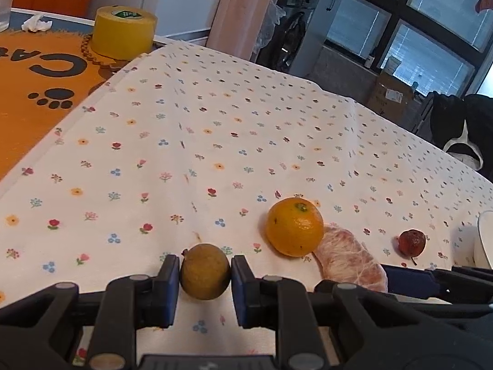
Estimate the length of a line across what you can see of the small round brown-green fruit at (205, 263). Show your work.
Real span ~ 2.5 cm
Endpoints: (205, 243), (205, 300)
Span in the image = 300 - 243 = 57 px
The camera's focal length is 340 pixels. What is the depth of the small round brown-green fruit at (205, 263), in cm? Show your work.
Depth = focal length * real span / span in the image = 340 * 2.5 / 57 = 14.9 cm
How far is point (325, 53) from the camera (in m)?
2.570
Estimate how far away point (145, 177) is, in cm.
23.2
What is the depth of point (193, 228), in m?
0.204
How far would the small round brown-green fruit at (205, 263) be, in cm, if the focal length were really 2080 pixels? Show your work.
Depth = focal length * real span / span in the image = 2080 * 2.5 / 57 = 91.2 cm
